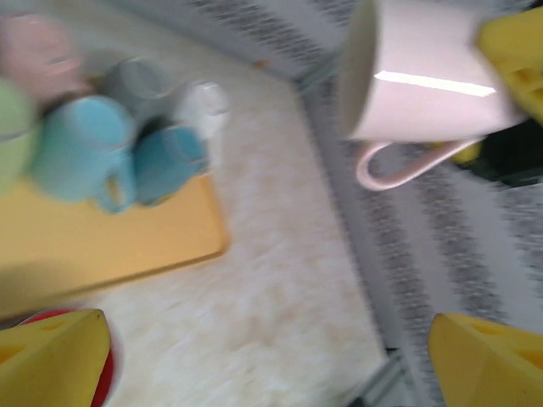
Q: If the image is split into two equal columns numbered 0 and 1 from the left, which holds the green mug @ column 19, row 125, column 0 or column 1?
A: column 0
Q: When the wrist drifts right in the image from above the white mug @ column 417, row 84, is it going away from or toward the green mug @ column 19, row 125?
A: away from
